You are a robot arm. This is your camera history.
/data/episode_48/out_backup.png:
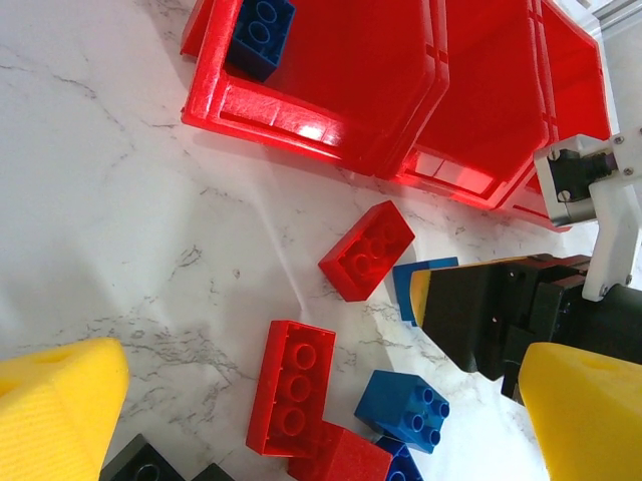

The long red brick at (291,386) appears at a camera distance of twenty centimetres.
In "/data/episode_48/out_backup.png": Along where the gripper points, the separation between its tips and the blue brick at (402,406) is eight centimetres.
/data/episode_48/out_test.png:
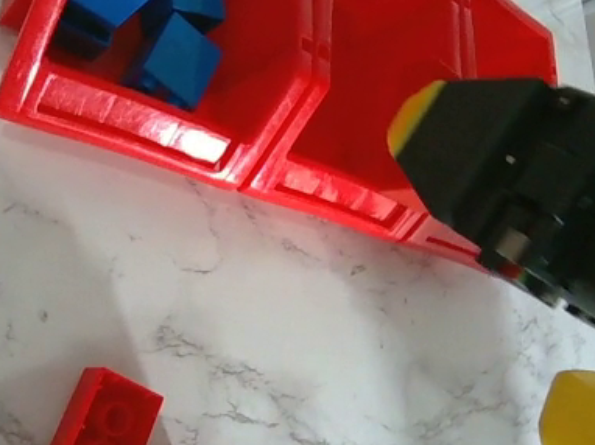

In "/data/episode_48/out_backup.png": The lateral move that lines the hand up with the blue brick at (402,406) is four centimetres to the right.
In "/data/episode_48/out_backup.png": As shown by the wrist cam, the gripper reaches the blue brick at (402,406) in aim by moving down.
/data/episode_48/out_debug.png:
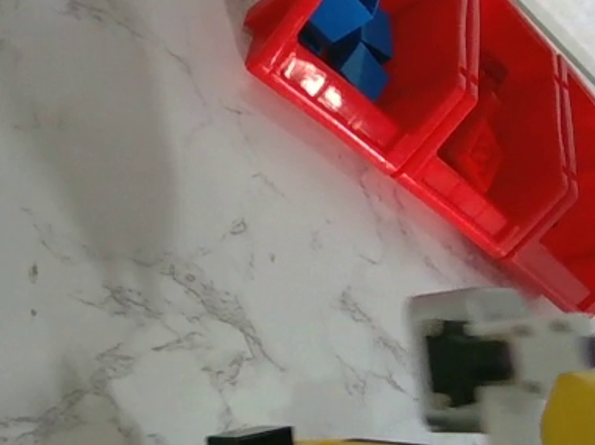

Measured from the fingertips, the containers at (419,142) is thirty-one centimetres away.
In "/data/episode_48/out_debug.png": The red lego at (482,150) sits forty-two centimetres from the camera.
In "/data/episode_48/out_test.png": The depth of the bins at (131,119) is twenty-six centimetres.
